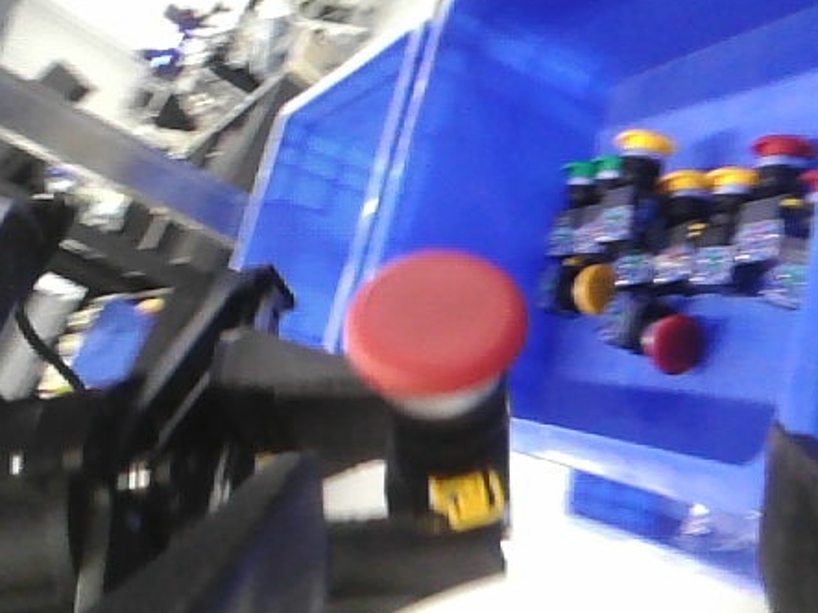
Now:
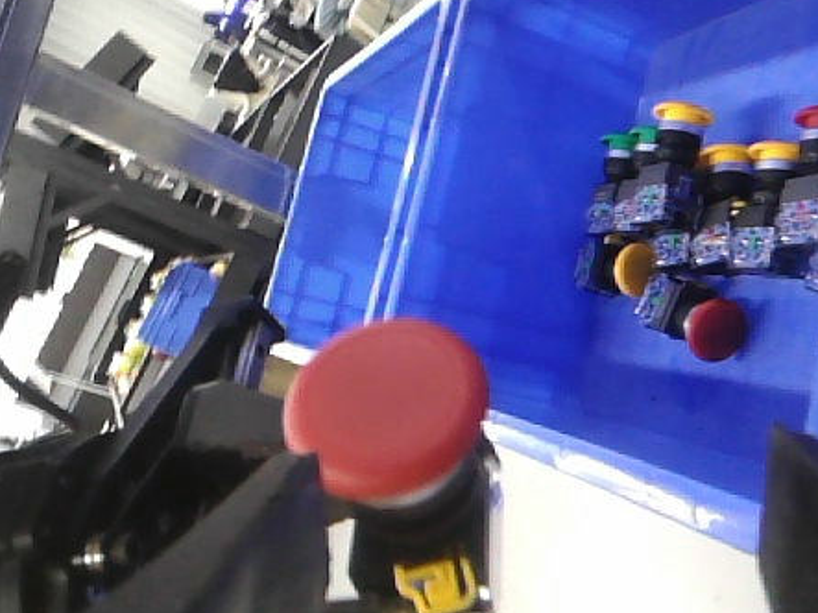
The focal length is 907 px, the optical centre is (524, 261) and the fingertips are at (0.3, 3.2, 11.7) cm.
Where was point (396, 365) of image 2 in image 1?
[445, 285]
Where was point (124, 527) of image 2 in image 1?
[167, 450]
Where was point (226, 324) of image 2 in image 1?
[246, 284]
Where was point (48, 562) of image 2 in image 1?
[95, 485]
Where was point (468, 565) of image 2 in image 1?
[496, 481]
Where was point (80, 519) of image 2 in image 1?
[123, 446]
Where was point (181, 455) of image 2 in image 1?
[215, 393]
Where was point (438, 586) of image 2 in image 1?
[469, 498]
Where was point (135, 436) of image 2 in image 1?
[168, 376]
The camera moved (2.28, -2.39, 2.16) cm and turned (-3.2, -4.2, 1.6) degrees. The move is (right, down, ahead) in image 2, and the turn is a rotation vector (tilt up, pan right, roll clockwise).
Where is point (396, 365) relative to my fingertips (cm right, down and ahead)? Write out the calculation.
Same point in image 1: (445, 285)
Lens distortion: small
Without the rotation = (445, 285) rotated by (3.2, 4.2, -1.6) degrees = (512, 236)
Parallax in y = 236 - 365 = -129 px
Pixels from centre = 236 - 261 = -25 px
Depth = (focal length · move down - pixels from centre · move ahead) / parallax = (907 · (-2.39) - (-25) · 2.16) / (-129) = (-2167.73 - (-54)) / (-129) = -2113.73 / (-129) = 16.4 cm
Right of the camera = (x - centre x) · depth / focal length = (396 - 524) · 16.4 / 907 = -2.3 cm
Down from the camera = (y - centre y) · depth / focal length = (365 - 261) · 16.4 / 907 = 1.9 cm
Offset = (right, down, depth) - fingertips = (-2.3, 1.9, 16.4) - (0.3, 3.2, 11.7) = (-2.6, -1.3, 4.7) cm
Is that point where the fingertips would close? no
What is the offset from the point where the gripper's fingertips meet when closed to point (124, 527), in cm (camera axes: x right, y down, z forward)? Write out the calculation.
Same point in image 1: (167, 450)
Lens distortion: small
Without the rotation = (167, 450) rotated by (3.2, 4.2, -1.6) degrees = (249, 402)
Parallax in x = 249 - 124 = 125 px
Pixels from centre = 249 - 524 = -275 px
Depth = (focal length · move right - pixels from centre · move ahead) / parallax = (907 · 2.28 - (-275) · 2.16) / 125 = (2067.96 - (-594)) / 125 = 2661.96 / 125 = 21.3 cm
Right of the camera = (x - centre x) · depth / focal length = (124 - 524) · 21.3 / 907 = -9.4 cm
Down from the camera = (y - centre y) · depth / focal length = (527 - 261) · 21.3 / 907 = 6.2 cm
Offset = (right, down, depth) - fingertips = (-9.4, 6.2, 21.3) - (0.3, 3.2, 11.7) = (-9.7, 3.0, 9.6) cm
Is that point where the fingertips would close? no
